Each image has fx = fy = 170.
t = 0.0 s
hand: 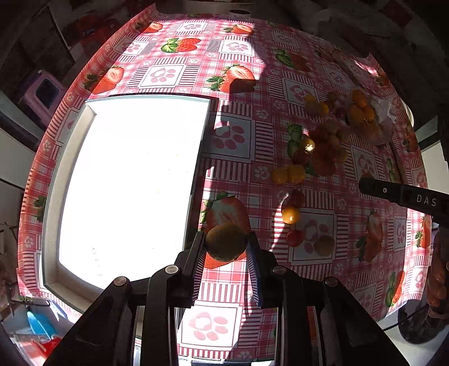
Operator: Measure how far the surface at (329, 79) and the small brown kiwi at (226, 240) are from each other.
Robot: 41.7cm
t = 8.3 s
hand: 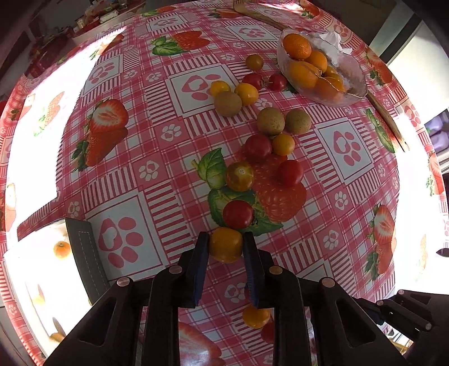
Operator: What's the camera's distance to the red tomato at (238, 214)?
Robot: 12.1cm
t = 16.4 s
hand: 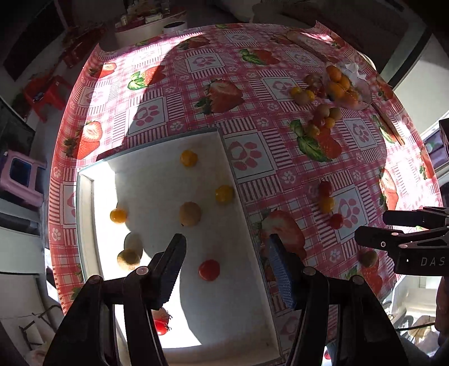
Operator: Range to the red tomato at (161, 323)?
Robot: 14.7cm
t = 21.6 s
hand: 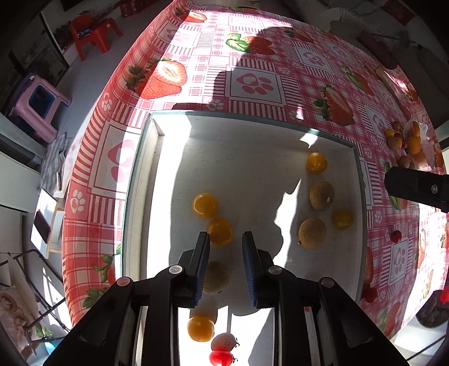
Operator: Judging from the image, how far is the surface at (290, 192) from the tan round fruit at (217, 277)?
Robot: 10.1cm
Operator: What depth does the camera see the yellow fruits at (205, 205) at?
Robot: 13.2cm
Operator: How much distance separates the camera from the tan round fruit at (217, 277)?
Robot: 11.5cm
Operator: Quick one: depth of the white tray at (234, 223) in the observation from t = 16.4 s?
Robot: 19.8cm
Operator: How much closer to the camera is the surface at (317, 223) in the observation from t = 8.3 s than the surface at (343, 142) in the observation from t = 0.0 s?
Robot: 9.2cm
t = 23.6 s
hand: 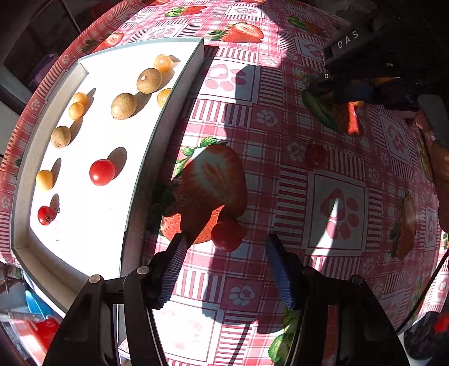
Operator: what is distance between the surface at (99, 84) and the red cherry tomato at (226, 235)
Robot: 24.3cm
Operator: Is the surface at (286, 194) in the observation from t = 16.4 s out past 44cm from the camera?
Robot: No
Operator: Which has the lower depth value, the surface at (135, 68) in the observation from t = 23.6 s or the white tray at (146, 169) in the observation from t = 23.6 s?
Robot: The white tray at (146, 169) in the observation from t = 23.6 s
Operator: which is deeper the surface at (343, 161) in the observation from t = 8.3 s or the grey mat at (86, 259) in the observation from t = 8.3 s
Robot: The surface at (343, 161) in the observation from t = 8.3 s
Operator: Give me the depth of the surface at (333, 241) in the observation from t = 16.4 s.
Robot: 19.6cm
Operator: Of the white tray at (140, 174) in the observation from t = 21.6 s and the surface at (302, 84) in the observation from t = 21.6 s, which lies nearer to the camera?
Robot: The white tray at (140, 174) in the observation from t = 21.6 s
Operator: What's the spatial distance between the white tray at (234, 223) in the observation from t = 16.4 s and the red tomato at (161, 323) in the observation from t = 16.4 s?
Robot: 15.1cm
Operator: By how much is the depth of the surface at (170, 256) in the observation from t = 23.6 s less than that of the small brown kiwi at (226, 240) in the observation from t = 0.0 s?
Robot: 2.3cm
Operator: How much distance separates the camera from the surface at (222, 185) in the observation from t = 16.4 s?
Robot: 19.7cm
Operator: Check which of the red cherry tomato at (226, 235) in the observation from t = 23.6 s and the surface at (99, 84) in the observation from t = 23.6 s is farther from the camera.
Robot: The surface at (99, 84) in the observation from t = 23.6 s
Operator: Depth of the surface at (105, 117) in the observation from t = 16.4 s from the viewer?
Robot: 24.6cm
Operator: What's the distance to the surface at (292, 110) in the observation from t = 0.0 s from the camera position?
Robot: 24.4cm
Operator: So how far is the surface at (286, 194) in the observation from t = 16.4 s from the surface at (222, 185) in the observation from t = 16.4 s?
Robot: 8.4cm
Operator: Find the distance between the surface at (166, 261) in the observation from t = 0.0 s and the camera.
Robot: 17.5cm
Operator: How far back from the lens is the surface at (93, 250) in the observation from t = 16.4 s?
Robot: 17.7cm
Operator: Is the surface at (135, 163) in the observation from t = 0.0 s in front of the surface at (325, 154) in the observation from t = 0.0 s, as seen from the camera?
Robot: Yes
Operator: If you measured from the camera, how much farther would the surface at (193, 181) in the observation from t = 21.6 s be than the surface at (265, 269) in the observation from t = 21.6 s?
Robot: 7.2cm
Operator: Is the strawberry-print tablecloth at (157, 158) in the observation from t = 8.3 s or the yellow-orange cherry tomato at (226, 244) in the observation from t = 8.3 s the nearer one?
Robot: The yellow-orange cherry tomato
